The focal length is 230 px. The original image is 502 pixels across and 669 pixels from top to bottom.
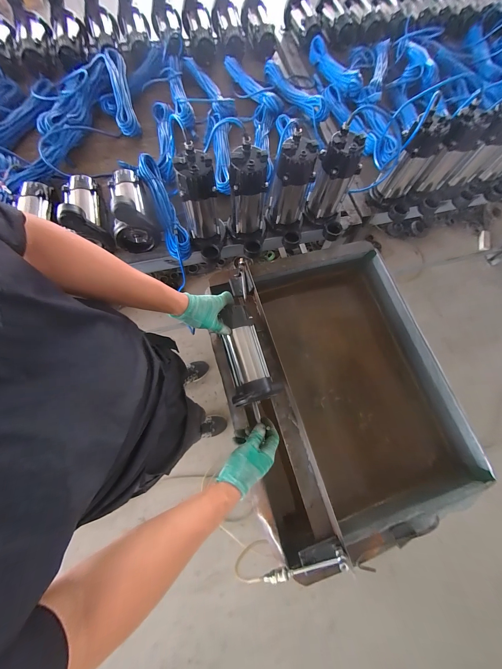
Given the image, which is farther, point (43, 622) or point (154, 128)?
point (154, 128)

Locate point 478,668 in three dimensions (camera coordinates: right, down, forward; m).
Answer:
(1.020, 1.499, 1.053)

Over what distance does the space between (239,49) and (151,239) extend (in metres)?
0.93

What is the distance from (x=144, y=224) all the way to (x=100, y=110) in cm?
63.3

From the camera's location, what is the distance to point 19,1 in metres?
0.85

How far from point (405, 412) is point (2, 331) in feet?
2.97

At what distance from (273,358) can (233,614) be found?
1264 mm

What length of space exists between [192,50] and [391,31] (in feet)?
2.78

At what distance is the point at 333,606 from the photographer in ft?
3.46

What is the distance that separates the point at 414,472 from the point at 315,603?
3.062 feet

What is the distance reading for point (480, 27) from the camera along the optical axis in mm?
1027

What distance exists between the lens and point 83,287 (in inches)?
14.77

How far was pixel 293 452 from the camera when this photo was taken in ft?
1.83

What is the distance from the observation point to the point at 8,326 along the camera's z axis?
18.0cm

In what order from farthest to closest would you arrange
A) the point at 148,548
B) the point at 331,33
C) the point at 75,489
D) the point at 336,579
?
1. the point at 336,579
2. the point at 331,33
3. the point at 148,548
4. the point at 75,489

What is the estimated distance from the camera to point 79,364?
0.25m

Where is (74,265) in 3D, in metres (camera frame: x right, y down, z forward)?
(-0.264, -0.103, 0.351)

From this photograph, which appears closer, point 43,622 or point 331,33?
point 43,622

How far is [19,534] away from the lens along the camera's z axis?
0.15 metres

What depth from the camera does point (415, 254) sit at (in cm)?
160.2

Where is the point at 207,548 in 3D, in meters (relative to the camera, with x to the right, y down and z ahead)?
(-0.212, 1.043, 1.142)

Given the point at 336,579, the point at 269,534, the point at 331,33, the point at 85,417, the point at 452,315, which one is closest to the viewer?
the point at 85,417
